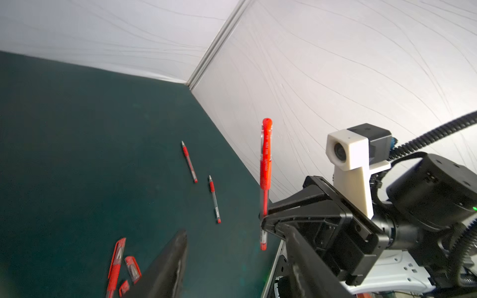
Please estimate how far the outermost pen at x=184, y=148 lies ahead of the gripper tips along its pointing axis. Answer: About 381 mm along the axis.
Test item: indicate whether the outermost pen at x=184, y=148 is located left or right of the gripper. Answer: That's left.
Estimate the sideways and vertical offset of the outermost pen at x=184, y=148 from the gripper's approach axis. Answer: Go 154 mm to the left and 150 mm down.
